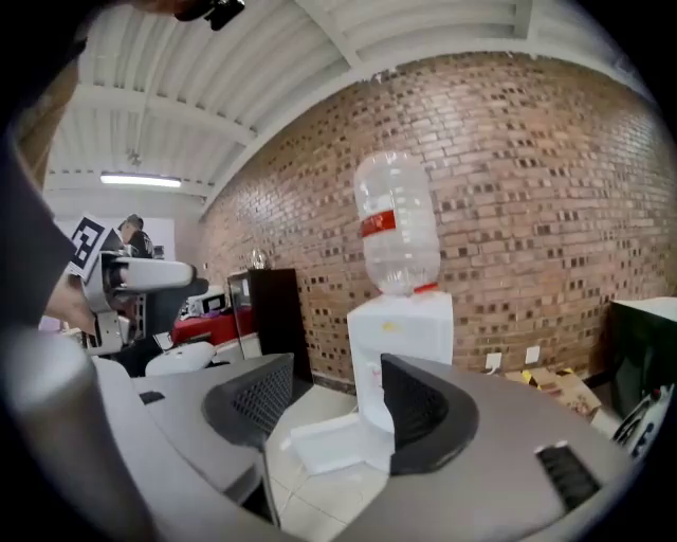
Operator: Is it the spot at column 362, row 232 or the dispenser @ column 407, row 323 that's closer to the camera?
Robot: The dispenser @ column 407, row 323.
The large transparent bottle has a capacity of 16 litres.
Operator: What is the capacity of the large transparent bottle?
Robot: The capacity of the large transparent bottle is 16 litres.
Operator: How far would I have to move to get from the spot at column 242, row 264 to the dispenser @ column 407, row 323 in a straight line? Measure in centimeters.
Robot: Around 191.1 cm.
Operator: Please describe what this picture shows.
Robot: The picture shows a wide-angle view of an indoor room with a water dispenser in front of a brick wall, dark gripper fingers in the foreground, and a person and robotic equipment on the left.
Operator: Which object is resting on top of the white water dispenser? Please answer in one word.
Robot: Bottle
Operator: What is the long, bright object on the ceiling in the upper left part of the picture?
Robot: It is a lit ceiling light.
